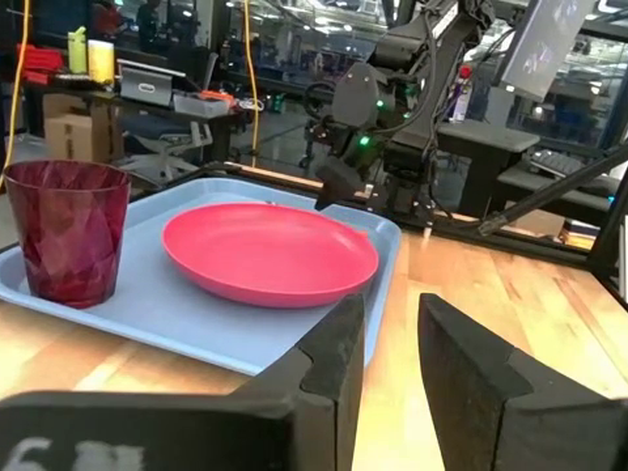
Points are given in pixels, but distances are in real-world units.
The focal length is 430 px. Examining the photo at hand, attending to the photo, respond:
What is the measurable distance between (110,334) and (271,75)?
3636 millimetres

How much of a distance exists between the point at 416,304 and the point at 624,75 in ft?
12.744

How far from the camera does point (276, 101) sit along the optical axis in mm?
3744

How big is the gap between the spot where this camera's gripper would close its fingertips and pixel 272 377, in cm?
5.1

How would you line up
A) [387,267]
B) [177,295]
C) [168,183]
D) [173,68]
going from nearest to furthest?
[177,295] < [387,267] < [168,183] < [173,68]

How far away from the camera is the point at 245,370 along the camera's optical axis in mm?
331

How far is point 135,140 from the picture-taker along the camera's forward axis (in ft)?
11.616

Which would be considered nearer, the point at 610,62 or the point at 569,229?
the point at 569,229

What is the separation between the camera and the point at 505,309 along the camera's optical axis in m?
0.549

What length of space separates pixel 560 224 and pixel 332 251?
0.667 m

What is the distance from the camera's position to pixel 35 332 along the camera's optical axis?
0.366 m

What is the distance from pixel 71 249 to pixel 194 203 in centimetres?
31.1

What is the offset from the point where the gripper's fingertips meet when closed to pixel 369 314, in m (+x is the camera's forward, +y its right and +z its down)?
(0.344, 0.041, 0.065)

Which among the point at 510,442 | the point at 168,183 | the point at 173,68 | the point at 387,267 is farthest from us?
the point at 173,68

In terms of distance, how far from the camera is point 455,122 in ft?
4.513

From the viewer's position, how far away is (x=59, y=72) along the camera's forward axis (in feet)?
7.503

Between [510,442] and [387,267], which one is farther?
[387,267]

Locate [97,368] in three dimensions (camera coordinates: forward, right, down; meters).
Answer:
(0.339, -0.166, 0.103)

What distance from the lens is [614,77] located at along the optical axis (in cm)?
324.7

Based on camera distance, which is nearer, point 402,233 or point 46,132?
point 402,233

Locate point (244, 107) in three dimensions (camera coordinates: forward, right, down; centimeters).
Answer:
(246.4, -39.3, -72.7)

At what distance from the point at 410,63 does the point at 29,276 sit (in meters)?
0.492

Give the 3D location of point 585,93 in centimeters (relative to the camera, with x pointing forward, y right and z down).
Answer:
(331.7, 225.3, -118.0)

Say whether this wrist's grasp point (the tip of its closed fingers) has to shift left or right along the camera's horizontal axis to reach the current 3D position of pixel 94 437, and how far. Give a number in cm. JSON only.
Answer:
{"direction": "left", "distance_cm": 3.8}

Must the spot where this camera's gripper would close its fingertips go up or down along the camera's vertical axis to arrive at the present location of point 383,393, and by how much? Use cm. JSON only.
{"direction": "down", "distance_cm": 11.7}

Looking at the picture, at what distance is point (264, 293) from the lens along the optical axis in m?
0.407

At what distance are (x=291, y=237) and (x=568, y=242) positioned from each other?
58.3 cm
